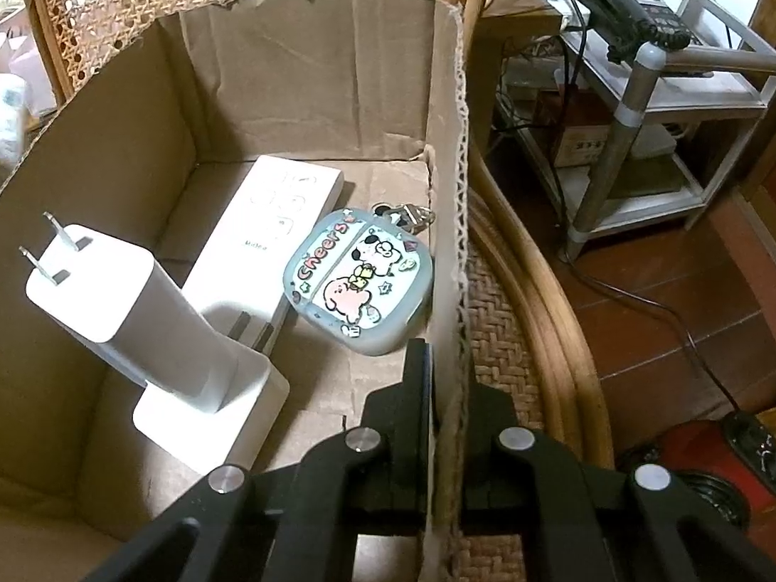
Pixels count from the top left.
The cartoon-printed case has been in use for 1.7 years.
Which is further off, the grey-green cartoon-printed case seen at (359, 281) or the flat white block seen at (210, 403)?
=> grey-green cartoon-printed case
Give your best guess for how wide the grey-green cartoon-printed case seen at (359, 281) is. (in metres)
=> 0.063
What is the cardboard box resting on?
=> A woven wicker seat
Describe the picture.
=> A black gripper straddles the wall of an open cardboard box holding white plug adapters, a white box and a cartoon-printed case.
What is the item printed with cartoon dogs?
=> A small case, like an earbud case
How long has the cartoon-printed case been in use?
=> It has been in use for 1.7 years.
